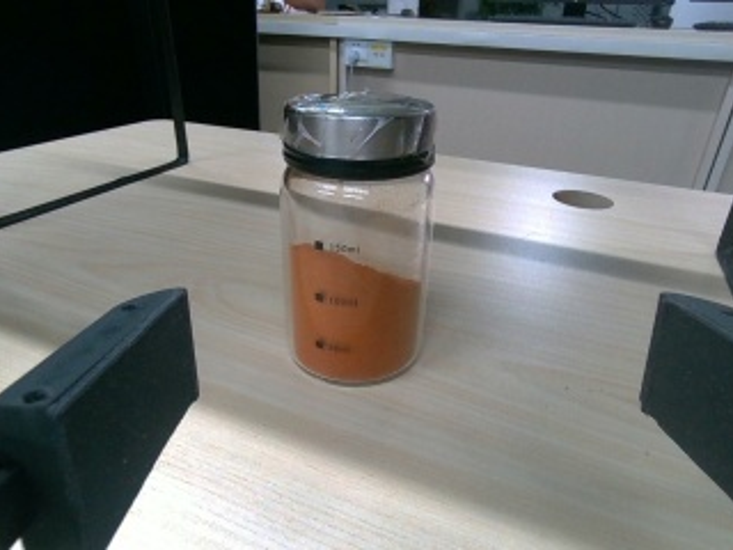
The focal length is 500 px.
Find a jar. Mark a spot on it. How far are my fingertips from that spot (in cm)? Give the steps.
Where the fingertips would meet: at (410, 304), depth ≈ 11.2 cm
Jar: at (358, 150), depth ≈ 17.0 cm
Ahead = object depth − fingertip depth = 17.0 − 11.2 = 5.8 cm
Right of the fingertips ≈ -1.3 cm
Down from the fingertips ≈ -4.9 cm
Straight-line distance = √(ahead² + right² + down²) = √(5.8² + (-1.3)² + (-4.9)²) = 7.7 cm
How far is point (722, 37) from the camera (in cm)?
140.3
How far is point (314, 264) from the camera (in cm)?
19.3
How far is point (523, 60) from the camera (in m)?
1.576
